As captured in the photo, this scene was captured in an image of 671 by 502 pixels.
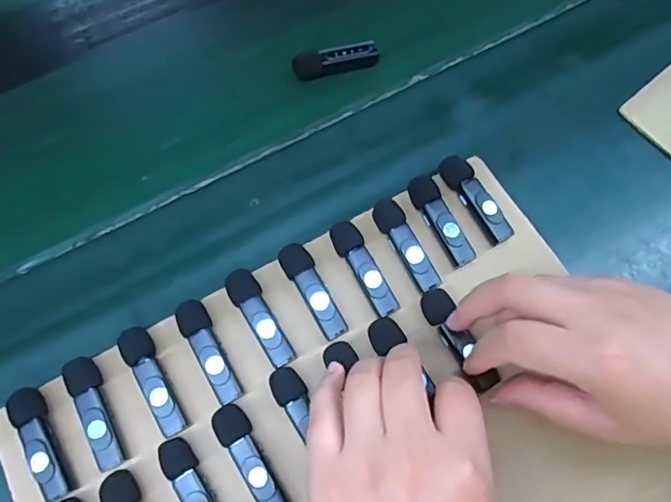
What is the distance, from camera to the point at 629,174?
14.45 inches

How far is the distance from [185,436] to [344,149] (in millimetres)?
216

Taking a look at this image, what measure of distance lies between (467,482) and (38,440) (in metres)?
0.233

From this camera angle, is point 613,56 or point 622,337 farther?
point 613,56

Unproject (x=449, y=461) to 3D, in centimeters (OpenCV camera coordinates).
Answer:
(4.7, 8.7, 21.6)

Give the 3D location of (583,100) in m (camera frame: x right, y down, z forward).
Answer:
(0.182, -0.111, 0.384)

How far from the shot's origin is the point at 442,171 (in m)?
0.353

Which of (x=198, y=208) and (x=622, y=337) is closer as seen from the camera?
(x=622, y=337)

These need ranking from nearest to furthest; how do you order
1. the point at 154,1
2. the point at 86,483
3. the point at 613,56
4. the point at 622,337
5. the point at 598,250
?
the point at 622,337 → the point at 86,483 → the point at 598,250 → the point at 613,56 → the point at 154,1

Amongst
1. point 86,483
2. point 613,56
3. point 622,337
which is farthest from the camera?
point 613,56

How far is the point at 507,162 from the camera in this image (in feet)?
1.195

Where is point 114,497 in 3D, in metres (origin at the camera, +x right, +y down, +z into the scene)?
(-0.119, 0.133, 0.281)

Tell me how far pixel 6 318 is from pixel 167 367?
0.365 feet

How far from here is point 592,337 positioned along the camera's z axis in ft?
0.780

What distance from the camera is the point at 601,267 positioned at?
1.118 ft

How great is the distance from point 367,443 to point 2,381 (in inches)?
8.74

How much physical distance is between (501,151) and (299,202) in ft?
0.478

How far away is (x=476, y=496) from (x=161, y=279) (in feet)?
0.750

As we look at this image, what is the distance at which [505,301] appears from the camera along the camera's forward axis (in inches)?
10.41

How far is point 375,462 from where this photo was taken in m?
0.226

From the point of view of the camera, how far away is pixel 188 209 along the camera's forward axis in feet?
1.187

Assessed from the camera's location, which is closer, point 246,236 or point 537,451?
point 537,451

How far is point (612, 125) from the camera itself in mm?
379
